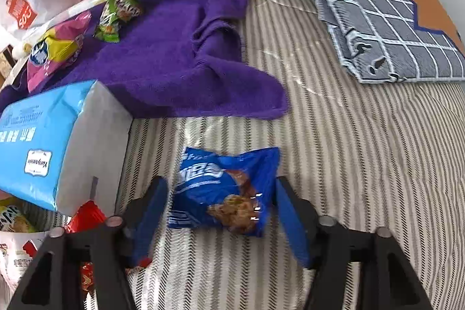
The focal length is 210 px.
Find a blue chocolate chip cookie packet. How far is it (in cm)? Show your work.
Location: (228, 191)
Edges: (178, 183), (274, 192)
Apparent size = sqrt((274 - 178)^2 + (192 - 183)^2) = 96 px
Real size ≈ 5.5 cm
Depth = focal length * real size / apparent size = 210 * 5.5 / 96 = 12.0 cm
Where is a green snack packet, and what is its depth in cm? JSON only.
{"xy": [122, 7], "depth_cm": 22.0}
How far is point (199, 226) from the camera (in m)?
0.113
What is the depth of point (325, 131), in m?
0.134
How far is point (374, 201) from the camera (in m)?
0.102
